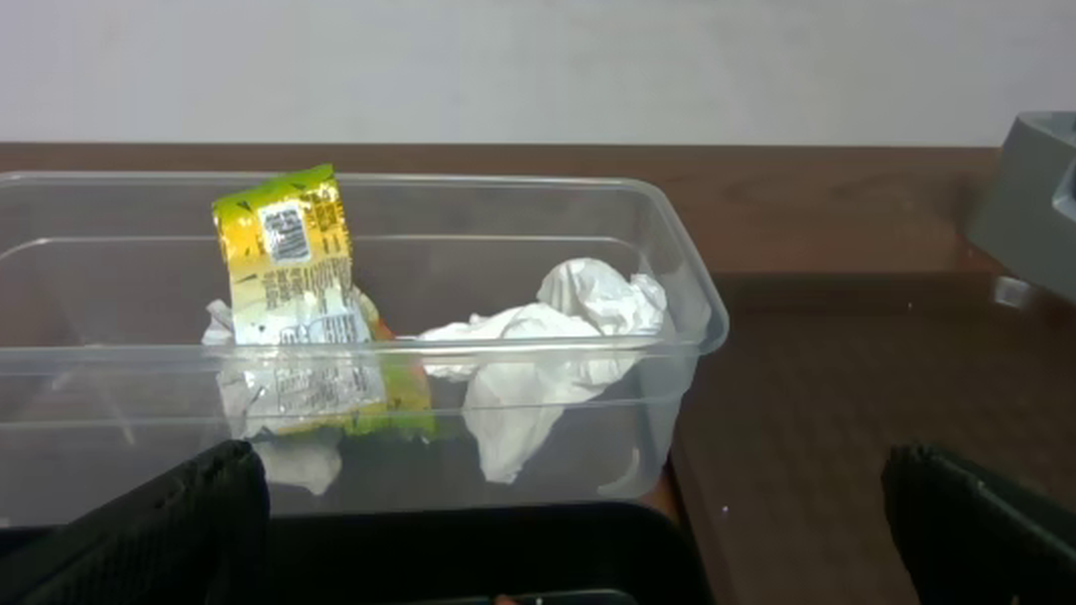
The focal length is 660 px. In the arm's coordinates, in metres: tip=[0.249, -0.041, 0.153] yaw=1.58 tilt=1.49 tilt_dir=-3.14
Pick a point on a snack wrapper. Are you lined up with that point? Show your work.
Snack wrapper: at (291, 291)
Where the gripper would land, going straight down: below the picture
Error right in the picture ≈ -0.111 m
Error up in the picture ≈ 0.160 m
Picture right, in the arm's axes = (cos(yaw), sin(yaw)) = (cos(1.58), sin(1.58)) = (-0.009, 1.000)
Picture up, in the arm's axes = (-sin(yaw), cos(yaw)) = (-1.000, -0.009)
Move = error right × picture right + error up × picture up = -0.111 × (-0.009, 1.000) + 0.160 × (-1.000, -0.009) = (-0.159, -0.112) m
New position = tip + move = (0.249, -0.041) + (-0.159, -0.112) = (0.090, -0.153) m
Length of the move = √((-0.159)² + (-0.112)²) = 0.194 m
Lined up (within 0.02 m)? 0.194 ≥ 0.02, so no
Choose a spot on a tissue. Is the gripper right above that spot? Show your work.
Tissue: at (597, 297)
Where the gripper would land, going straight down: below the picture
Error right in the picture ≈ 0.022 m
Error up in the picture ≈ 0.190 m
Picture right, in the arm's axes = (cos(yaw), sin(yaw)) = (cos(1.58), sin(1.58)) = (-0.009, 1.000)
Picture up, in the arm's axes = (-sin(yaw), cos(yaw)) = (-1.000, -0.009)
Move = error right × picture right + error up × picture up = 0.022 × (-0.009, 1.000) + 0.190 × (-1.000, -0.009) = (-0.190, 0.020) m
New position = tip + move = (0.249, -0.041) + (-0.190, 0.020) = (0.059, -0.021) m
Length of the move = √((-0.190)² + 0.020²) = 0.191 m
Lined up (within 0.02 m)? 0.191 ≥ 0.02, so no
